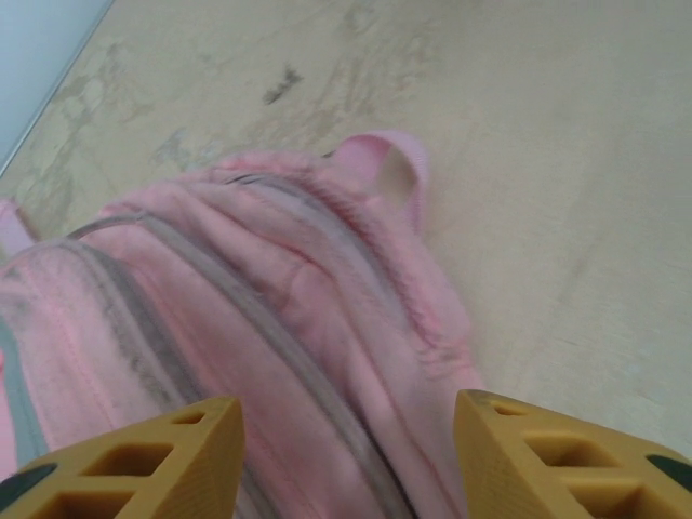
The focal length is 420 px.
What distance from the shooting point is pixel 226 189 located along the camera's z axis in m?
0.174

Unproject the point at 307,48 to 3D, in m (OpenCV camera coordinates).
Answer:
(-0.023, -0.142, 0.285)

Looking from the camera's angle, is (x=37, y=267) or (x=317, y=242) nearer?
(x=317, y=242)

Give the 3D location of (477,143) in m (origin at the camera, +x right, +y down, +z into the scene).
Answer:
(0.067, -0.056, 0.209)

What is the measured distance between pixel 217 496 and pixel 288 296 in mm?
83

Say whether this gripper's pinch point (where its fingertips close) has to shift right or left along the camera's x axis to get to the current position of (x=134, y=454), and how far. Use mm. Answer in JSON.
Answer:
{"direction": "left", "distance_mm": 37}

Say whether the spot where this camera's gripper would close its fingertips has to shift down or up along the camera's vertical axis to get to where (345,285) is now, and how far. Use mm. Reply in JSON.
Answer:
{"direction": "up", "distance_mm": 25}

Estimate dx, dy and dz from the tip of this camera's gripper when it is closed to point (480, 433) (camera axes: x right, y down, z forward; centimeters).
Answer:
(2.4, -0.2, -1.8)

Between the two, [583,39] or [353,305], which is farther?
[583,39]

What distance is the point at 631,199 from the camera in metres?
0.172

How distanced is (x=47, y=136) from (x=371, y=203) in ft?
1.193

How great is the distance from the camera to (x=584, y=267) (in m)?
0.169

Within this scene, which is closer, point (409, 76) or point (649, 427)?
point (649, 427)

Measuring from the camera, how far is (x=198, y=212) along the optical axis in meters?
0.183

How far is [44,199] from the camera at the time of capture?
0.338 meters

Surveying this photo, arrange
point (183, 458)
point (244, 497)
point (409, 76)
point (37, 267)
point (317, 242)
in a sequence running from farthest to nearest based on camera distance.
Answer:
point (409, 76) → point (37, 267) → point (317, 242) → point (244, 497) → point (183, 458)

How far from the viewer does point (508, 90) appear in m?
0.213

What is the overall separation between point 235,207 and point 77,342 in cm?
7.7

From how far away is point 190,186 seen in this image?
191 millimetres

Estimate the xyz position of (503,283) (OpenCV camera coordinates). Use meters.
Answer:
(0.069, 0.011, 0.179)

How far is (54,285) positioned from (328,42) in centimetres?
21.8

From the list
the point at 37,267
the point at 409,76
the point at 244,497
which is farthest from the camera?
the point at 409,76

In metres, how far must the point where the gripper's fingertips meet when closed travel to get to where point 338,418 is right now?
0.037

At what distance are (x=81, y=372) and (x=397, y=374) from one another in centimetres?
11.1

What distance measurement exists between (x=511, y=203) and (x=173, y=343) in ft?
0.504

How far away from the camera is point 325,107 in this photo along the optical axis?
257 millimetres

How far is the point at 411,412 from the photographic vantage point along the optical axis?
120 millimetres
